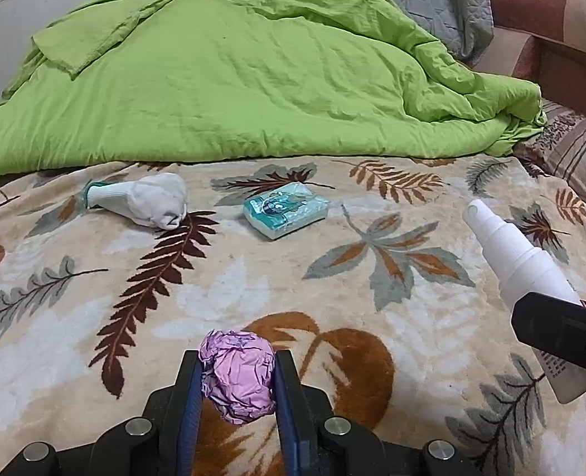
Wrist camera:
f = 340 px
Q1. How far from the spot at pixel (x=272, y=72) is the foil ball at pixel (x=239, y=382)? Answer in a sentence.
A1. The direct distance between the foil ball at pixel (x=239, y=382) and the spot at pixel (x=272, y=72) works out to 58.0cm.

